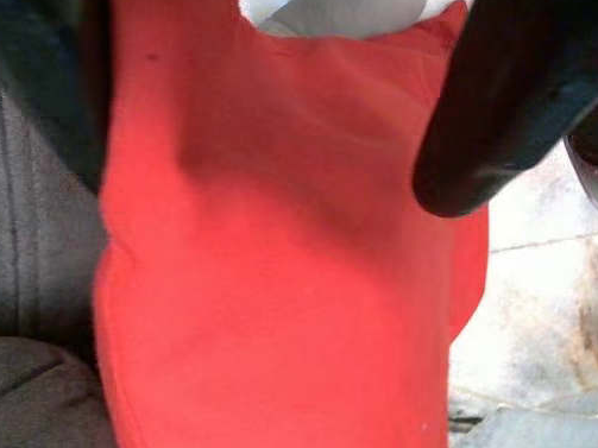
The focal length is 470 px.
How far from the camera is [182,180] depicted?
0.218ft

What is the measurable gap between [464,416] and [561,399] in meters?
0.151

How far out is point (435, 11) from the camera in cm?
51.1

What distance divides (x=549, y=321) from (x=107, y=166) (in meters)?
0.725

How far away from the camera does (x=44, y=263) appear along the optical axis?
0.507ft

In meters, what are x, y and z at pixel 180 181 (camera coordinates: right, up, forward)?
(-0.017, 0.006, 0.066)

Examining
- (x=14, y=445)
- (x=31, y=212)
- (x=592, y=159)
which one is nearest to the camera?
(x=14, y=445)

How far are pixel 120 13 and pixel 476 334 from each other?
2.260 ft

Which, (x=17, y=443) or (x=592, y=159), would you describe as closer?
(x=17, y=443)

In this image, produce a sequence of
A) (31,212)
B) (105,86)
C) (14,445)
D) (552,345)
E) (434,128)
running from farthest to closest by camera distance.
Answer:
(552,345)
(31,212)
(14,445)
(434,128)
(105,86)

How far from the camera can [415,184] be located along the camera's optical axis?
9.5 cm

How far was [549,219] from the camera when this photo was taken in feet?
1.994

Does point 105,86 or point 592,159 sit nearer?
point 105,86

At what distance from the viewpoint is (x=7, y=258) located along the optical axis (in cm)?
14.5

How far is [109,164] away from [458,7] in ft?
1.708

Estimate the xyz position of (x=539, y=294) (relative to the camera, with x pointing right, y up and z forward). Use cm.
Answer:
(32.9, -9.6, 64.8)

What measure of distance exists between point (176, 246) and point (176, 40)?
0.098 feet

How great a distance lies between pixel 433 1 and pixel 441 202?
491 millimetres

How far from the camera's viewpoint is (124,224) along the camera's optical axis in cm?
6.8

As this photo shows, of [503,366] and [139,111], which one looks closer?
[139,111]

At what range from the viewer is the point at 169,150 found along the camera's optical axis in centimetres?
6.5

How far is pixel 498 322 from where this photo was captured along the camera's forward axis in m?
0.660

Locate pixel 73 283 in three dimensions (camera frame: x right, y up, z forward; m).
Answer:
(-0.079, -0.021, 0.163)
